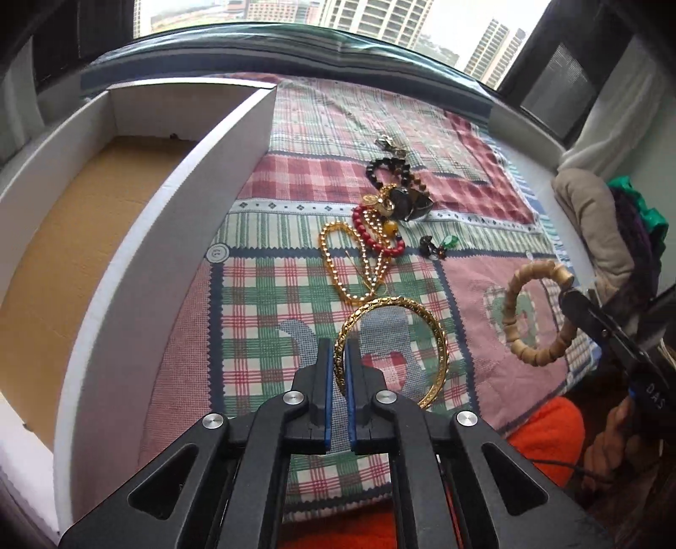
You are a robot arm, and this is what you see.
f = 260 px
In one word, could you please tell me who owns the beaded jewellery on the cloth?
Unknown

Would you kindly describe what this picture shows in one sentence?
A black gripper holds a round bangle above a patchwork cloth with assorted beaded jewellery, beside an open box and near a window overlooking tall buildings.

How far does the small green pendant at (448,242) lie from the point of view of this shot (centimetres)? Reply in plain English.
From the viewpoint of this photo, the small green pendant at (448,242) is 32 centimeters away.

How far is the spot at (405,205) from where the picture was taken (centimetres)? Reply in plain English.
From where the picture was taken, the spot at (405,205) is about 30 centimeters away.

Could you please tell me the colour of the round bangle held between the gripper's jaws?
Gold

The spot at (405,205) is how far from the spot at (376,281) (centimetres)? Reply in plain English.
The vector from the spot at (376,281) to the spot at (405,205) has a length of 11 centimeters.

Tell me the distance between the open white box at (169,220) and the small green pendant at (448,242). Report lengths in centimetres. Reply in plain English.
From the open white box at (169,220) to the small green pendant at (448,242) it is 31 centimeters.

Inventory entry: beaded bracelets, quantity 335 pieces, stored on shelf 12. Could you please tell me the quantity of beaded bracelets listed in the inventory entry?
335 pieces

